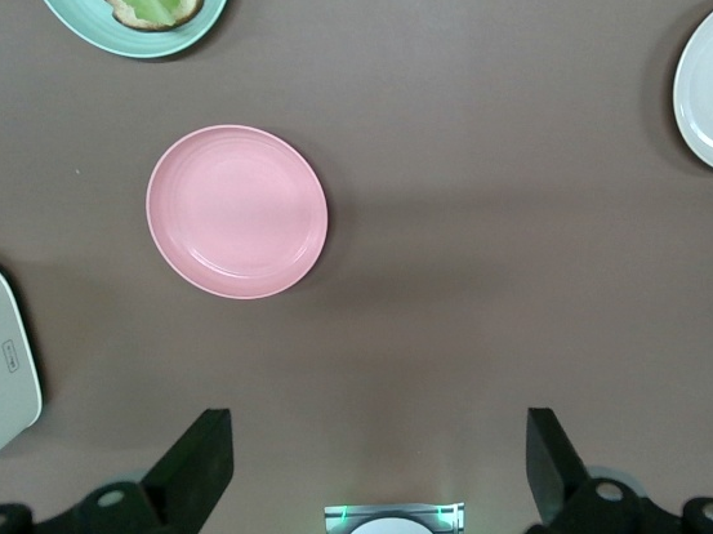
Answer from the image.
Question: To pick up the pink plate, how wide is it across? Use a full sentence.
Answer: The pink plate is roughly 196 millimetres across.

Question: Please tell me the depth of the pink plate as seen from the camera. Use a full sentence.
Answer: The camera depth at the pink plate is 571 millimetres.

